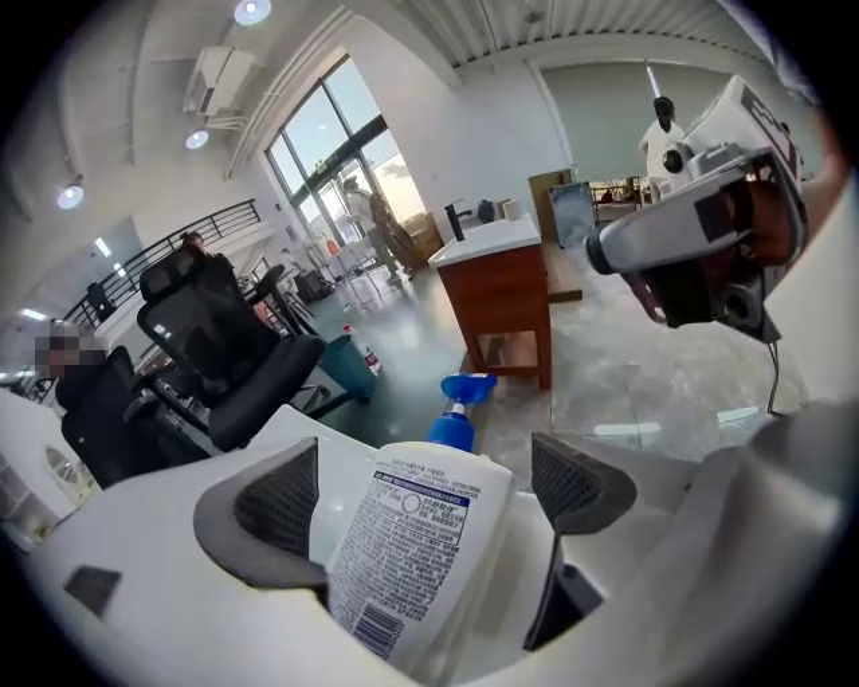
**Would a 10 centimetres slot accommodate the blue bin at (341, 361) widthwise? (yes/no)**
No.

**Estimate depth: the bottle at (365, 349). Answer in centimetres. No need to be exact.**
118 centimetres.

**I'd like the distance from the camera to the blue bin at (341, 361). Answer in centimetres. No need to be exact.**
94 centimetres.

